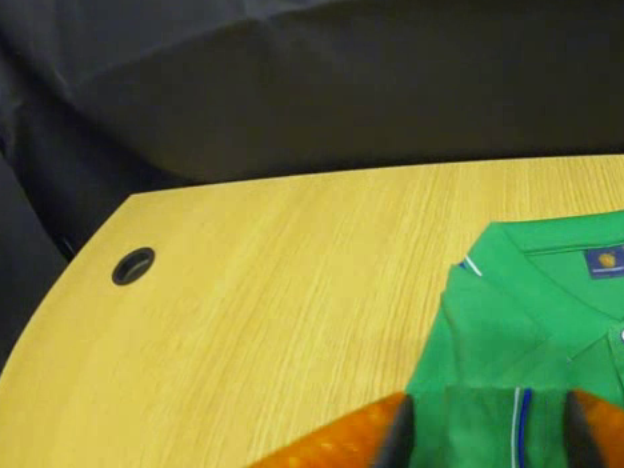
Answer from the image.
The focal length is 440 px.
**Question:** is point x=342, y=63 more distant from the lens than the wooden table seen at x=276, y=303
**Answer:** yes

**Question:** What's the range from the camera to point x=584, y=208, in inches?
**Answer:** roughly 9.8 inches

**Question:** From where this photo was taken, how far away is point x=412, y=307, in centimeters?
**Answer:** roughly 23.8 centimeters

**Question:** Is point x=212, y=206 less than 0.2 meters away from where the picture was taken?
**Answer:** no

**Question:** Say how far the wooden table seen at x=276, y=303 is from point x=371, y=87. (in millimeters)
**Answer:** roughly 209 millimeters

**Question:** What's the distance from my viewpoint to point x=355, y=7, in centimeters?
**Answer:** roughly 29.4 centimeters

